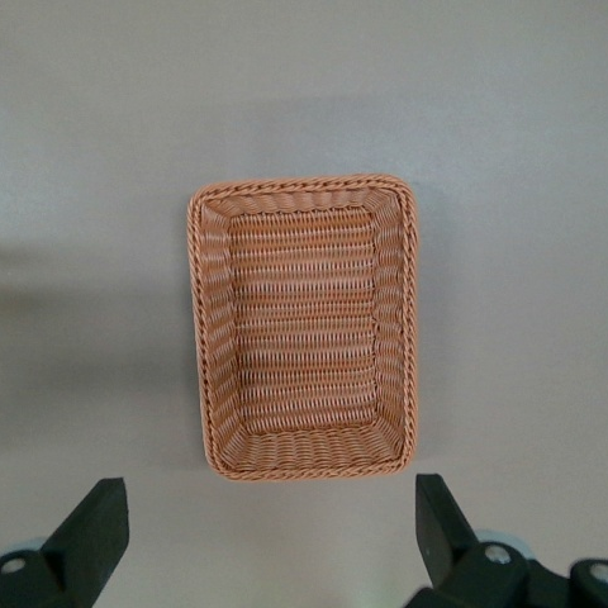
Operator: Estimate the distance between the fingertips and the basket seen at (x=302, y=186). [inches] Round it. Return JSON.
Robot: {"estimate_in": 16}
